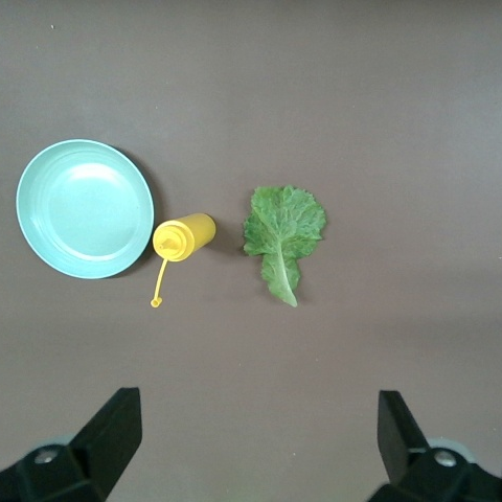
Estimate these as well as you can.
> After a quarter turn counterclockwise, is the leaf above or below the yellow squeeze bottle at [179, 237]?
Above.
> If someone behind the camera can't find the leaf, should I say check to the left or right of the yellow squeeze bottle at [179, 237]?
Right.
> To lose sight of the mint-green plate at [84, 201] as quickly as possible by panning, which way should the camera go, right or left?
Right.
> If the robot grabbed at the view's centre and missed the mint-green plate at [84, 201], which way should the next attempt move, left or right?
Left.
